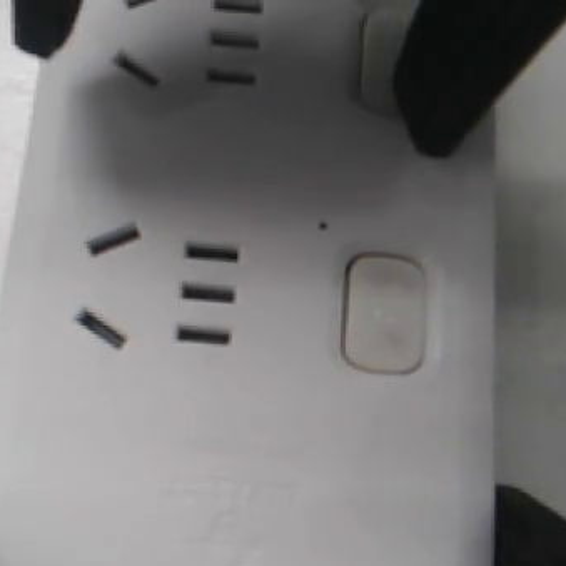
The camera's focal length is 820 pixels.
> Actual length of the switch at (384, 321), please.
1.7 cm
> Please work out how wide the switch at (384, 321) is.
1.1 cm
> Kindly provide the distance between the power strip at (232, 476) and the switch at (384, 321).
3.0 cm
